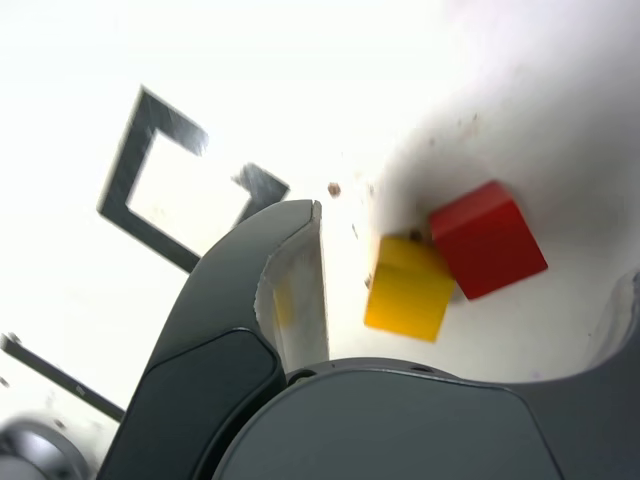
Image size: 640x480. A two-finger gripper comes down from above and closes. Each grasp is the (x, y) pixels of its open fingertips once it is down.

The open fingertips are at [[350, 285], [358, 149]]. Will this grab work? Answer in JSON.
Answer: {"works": false, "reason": "slips"}

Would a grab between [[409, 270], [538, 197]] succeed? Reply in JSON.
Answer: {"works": false, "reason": "finger_hits_object"}

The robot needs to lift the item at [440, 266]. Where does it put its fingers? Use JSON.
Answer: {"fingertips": [[350, 276], [454, 310]]}

